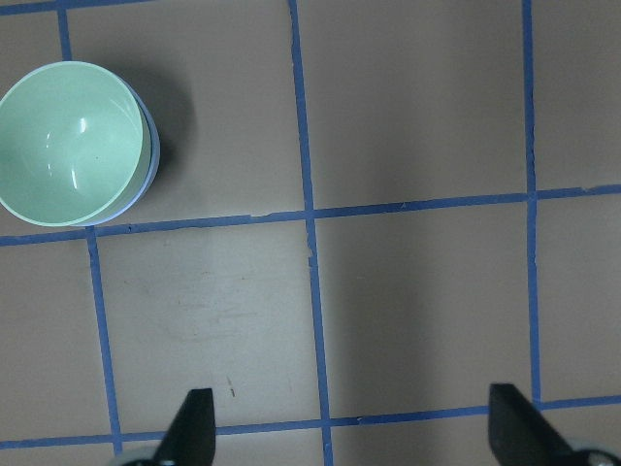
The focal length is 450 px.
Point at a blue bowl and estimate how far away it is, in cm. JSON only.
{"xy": [151, 160], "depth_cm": 42.6}
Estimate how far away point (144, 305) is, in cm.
49.6
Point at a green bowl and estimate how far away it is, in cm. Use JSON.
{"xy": [68, 141], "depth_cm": 46.9}
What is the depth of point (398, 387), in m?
0.51
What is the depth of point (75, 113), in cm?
46.1
